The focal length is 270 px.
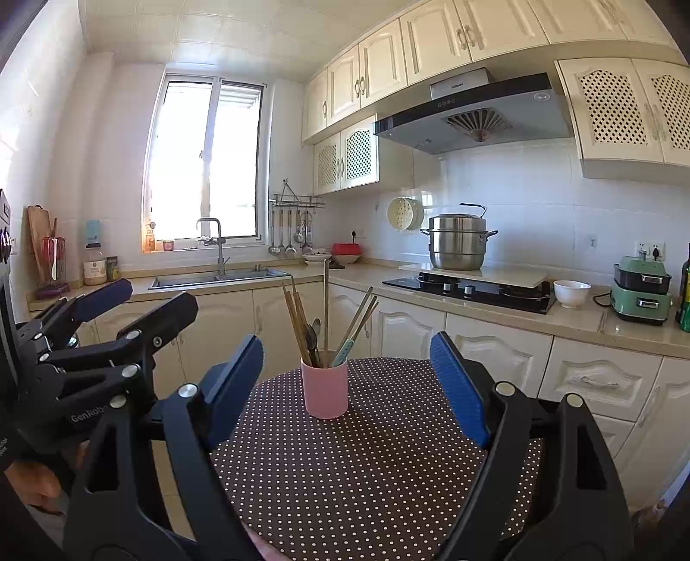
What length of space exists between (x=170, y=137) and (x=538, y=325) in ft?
7.560

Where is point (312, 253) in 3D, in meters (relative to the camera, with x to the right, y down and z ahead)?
(-0.248, -0.088, 1.969)

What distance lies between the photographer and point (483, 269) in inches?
44.60

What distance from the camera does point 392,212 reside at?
5.892 ft

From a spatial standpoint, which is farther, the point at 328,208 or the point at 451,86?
the point at 328,208

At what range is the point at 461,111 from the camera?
883 millimetres

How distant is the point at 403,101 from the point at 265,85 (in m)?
1.285

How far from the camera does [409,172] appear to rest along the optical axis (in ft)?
5.359

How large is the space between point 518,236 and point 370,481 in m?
1.288

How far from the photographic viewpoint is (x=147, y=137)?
1266mm

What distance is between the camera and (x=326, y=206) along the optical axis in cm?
215.9

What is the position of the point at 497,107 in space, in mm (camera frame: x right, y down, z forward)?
(592, -621, 786)

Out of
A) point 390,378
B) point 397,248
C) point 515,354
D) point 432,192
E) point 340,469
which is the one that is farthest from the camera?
point 397,248

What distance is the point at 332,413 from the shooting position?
1.385 ft

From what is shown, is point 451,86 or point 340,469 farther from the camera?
point 451,86

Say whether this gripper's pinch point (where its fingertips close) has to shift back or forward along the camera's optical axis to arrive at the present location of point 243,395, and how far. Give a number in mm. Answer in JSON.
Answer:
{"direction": "back", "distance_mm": 43}

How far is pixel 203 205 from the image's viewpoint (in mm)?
1648

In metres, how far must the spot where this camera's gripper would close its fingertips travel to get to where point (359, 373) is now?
0.506

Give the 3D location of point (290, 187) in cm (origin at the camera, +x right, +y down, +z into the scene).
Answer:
(-42.7, -60.0, 196.6)

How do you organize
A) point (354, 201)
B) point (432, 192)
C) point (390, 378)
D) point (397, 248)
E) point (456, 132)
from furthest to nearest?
point (354, 201) > point (397, 248) > point (432, 192) > point (456, 132) > point (390, 378)

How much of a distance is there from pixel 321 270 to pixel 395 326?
712 millimetres

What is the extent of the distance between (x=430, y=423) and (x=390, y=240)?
5.216 feet

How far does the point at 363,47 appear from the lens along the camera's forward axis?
4.205ft

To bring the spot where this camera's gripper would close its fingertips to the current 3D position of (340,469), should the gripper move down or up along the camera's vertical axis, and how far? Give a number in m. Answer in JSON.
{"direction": "down", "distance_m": 0.251}

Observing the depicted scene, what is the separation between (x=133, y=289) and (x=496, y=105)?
181.2 centimetres

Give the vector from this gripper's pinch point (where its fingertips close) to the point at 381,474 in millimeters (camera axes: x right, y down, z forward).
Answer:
(48, 252, 154)

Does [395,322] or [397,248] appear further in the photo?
[397,248]
